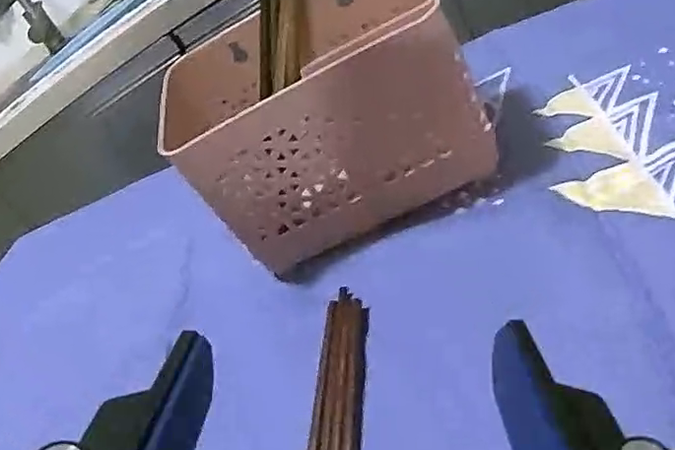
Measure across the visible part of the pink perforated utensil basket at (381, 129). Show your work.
Actual span: about 15.6 cm
Edges: (186, 179), (460, 48)
Span in pixels = sqrt((460 - 186)^2 + (179 - 48)^2) = 304 px
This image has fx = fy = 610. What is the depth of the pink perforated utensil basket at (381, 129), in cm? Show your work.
Depth = focal length * actual span / span in pixels = 610 * 15.6 / 304 = 31.3 cm
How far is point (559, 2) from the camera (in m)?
0.894
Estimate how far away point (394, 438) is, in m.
0.242
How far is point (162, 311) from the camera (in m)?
0.394
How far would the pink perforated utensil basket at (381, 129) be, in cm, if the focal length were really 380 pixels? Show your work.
Depth = focal length * actual span / span in pixels = 380 * 15.6 / 304 = 19.5 cm
